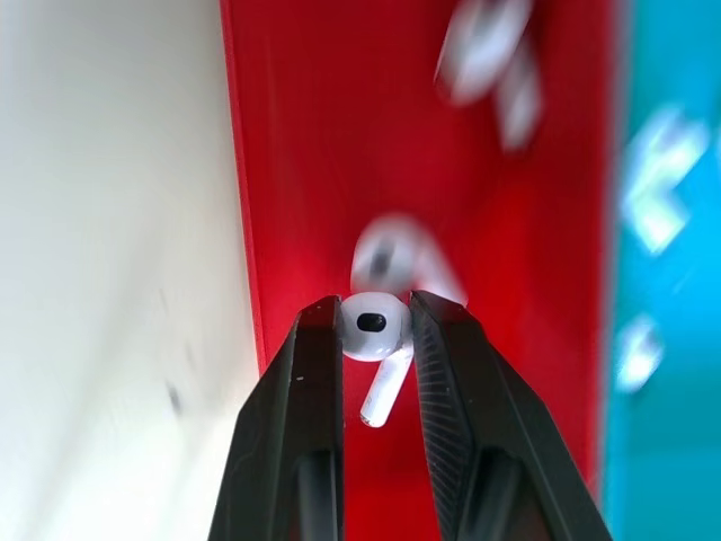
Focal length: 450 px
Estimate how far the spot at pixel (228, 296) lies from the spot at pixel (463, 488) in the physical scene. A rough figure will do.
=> 95 mm
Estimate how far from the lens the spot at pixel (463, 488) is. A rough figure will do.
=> 63 mm
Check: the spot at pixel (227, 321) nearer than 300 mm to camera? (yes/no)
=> yes
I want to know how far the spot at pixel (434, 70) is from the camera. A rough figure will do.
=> 128 mm
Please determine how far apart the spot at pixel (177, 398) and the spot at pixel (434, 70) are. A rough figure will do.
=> 128 mm
